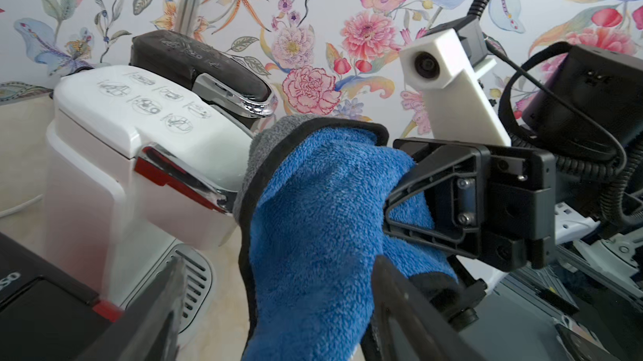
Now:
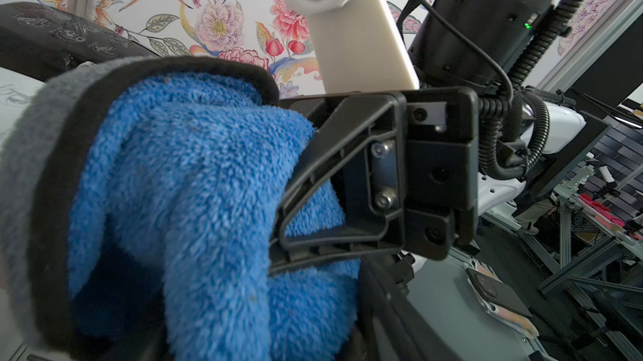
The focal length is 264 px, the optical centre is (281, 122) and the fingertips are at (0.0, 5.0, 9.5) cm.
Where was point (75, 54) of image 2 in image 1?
[196, 67]
